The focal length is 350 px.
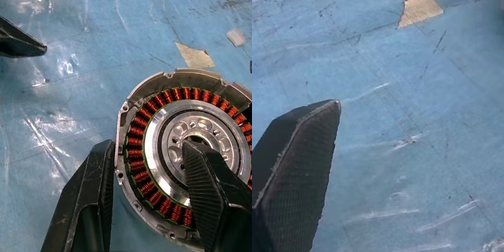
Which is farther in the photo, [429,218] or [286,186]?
[429,218]

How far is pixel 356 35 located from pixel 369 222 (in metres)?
0.101

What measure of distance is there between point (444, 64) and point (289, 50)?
0.077 metres

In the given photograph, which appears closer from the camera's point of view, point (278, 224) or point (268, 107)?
point (278, 224)

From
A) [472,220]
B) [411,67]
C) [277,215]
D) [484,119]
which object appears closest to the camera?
[277,215]

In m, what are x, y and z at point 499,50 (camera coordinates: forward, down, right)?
(0.161, -0.036, 0.058)

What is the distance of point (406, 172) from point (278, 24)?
11.9 centimetres

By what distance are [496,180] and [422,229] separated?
0.031 m

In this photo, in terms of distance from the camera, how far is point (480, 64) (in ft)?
0.515

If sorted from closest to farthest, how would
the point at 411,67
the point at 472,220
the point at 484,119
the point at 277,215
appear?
1. the point at 277,215
2. the point at 472,220
3. the point at 484,119
4. the point at 411,67

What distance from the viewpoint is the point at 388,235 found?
11.3 centimetres

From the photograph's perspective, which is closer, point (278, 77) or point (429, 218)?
point (429, 218)

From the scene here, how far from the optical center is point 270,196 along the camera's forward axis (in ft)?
0.216

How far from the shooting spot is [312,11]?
199 millimetres

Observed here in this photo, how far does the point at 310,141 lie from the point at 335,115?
0.019 m

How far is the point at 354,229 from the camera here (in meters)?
0.116

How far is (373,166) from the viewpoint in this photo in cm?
12.9

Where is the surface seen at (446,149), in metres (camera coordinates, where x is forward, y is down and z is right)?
(0.130, 0.009, 0.026)

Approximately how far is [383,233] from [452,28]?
0.112 m

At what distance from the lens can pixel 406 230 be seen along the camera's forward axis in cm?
11.3

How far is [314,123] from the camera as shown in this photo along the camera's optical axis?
0.087m

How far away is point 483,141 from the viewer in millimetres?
130

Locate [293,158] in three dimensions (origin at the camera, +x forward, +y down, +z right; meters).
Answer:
(0.075, 0.007, -0.017)
